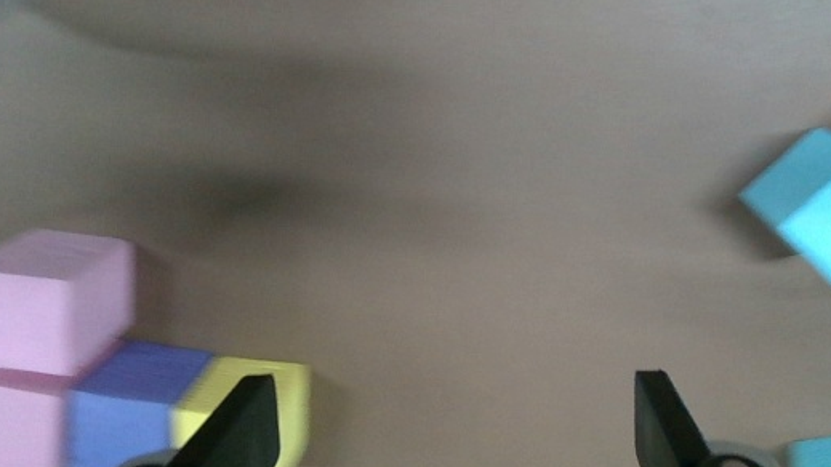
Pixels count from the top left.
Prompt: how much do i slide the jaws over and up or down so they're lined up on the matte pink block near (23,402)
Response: 25.6cm to the left, then 10.0cm down

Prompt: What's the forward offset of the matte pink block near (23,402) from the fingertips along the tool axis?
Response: 17.4cm

